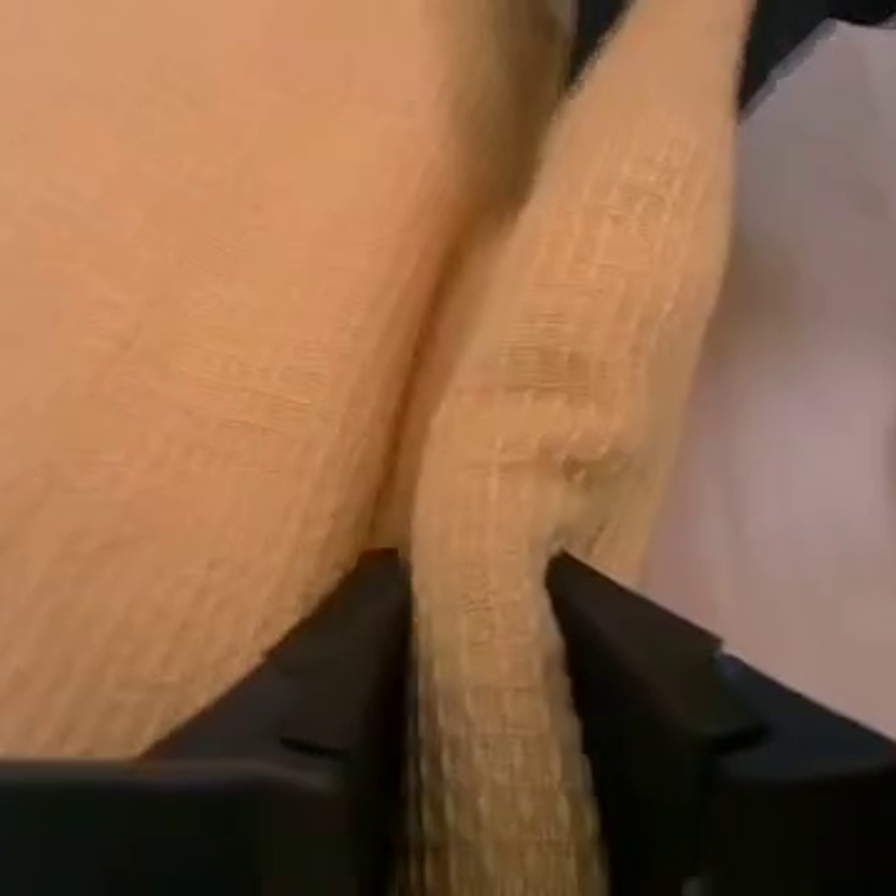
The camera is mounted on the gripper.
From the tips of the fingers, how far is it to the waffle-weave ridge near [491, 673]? 0.020 m.
